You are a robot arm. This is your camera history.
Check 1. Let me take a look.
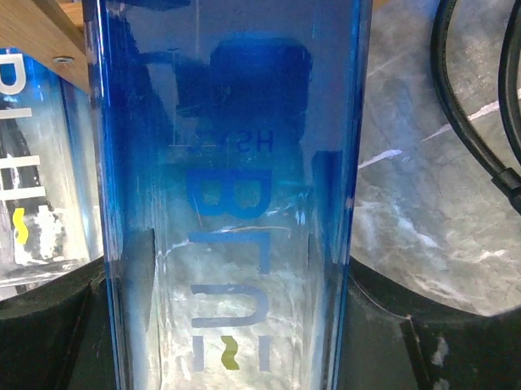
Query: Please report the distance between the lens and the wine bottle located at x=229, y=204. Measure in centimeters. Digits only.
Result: 8.5
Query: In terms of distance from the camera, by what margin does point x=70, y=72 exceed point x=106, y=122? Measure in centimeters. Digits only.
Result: 6.4
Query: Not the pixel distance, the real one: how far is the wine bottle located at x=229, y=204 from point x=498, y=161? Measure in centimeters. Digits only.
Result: 10.7
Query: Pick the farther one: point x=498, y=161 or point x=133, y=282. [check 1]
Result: point x=498, y=161
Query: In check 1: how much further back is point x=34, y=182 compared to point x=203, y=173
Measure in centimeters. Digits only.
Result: 9.5
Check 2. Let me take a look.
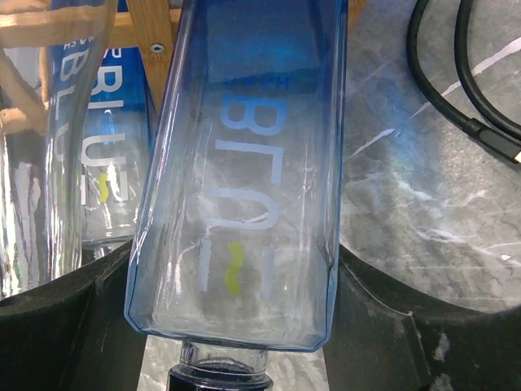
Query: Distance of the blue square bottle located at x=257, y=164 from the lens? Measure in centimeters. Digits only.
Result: 10.8
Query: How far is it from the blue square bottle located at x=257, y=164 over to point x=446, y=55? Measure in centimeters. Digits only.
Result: 14.2
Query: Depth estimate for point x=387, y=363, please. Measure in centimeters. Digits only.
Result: 6.7
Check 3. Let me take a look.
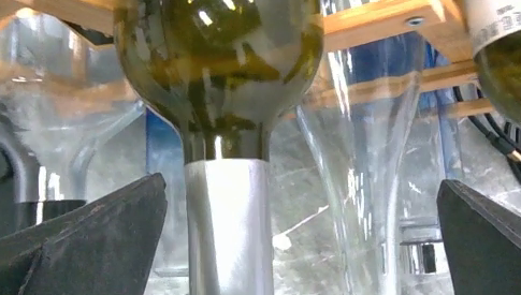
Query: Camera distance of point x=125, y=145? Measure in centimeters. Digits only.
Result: 36.6
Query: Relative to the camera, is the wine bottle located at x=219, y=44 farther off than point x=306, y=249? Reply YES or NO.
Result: NO
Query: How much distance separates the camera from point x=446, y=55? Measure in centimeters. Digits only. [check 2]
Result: 18.8
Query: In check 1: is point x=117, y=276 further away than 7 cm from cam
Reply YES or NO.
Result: YES
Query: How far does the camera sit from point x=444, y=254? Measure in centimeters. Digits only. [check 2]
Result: 18.0
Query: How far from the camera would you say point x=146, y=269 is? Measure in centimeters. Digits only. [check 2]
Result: 10.2
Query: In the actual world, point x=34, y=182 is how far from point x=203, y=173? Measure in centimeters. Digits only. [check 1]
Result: 13.7
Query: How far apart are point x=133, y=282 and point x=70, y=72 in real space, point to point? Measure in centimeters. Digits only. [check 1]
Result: 9.8
